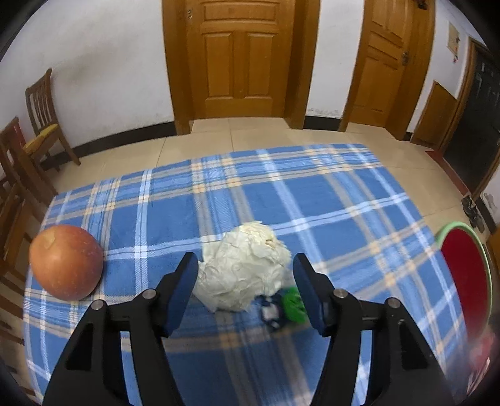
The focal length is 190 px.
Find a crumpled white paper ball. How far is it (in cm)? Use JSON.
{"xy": [243, 265], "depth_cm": 10.7}
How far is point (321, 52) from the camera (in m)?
0.925
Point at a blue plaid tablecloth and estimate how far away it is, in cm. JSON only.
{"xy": [328, 200], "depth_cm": 19.6}
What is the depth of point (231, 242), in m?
0.115
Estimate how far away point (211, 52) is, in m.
1.050
